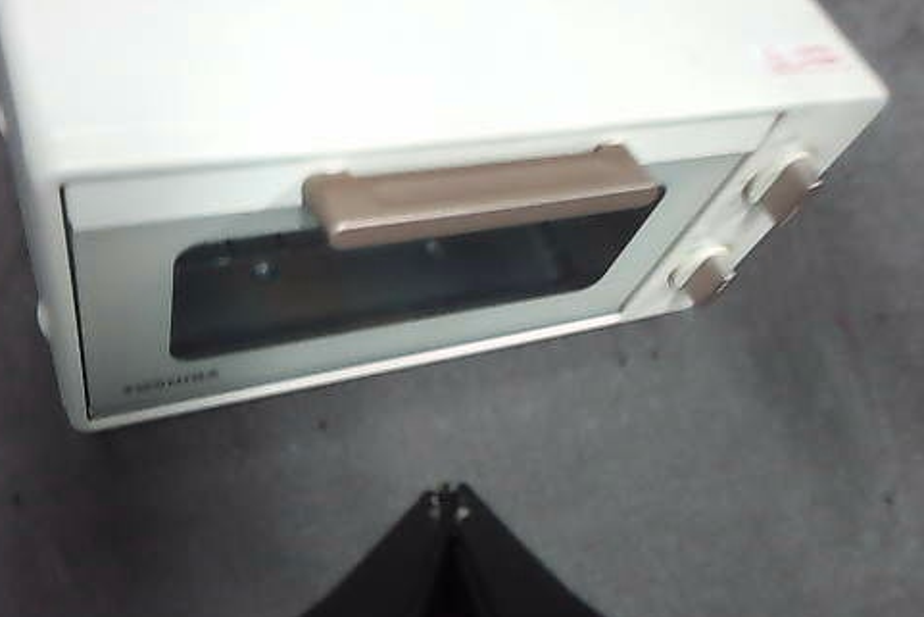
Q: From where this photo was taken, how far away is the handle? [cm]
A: 30cm.
